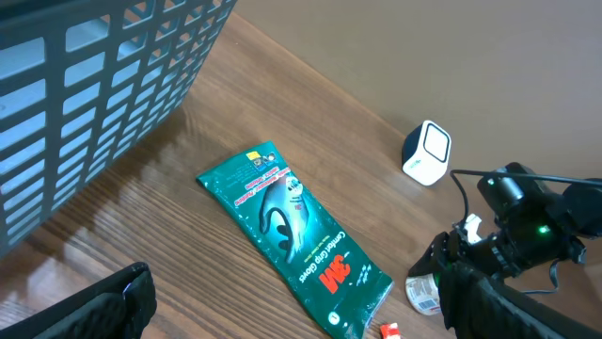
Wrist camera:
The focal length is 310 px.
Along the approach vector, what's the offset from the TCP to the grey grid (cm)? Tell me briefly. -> 13.9 centimeters from the fingertips.
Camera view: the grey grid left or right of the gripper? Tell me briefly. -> My answer: left.
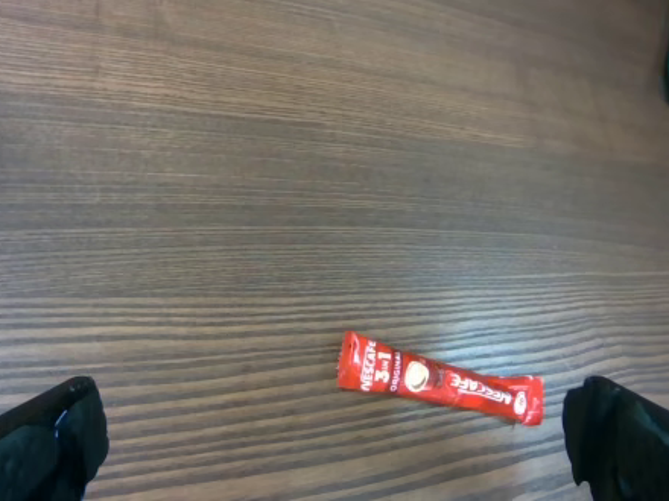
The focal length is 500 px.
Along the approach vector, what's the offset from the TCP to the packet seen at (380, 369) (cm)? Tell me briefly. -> 15.6 centimeters from the fingertips.
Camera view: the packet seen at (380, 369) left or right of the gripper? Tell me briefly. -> My answer: right.
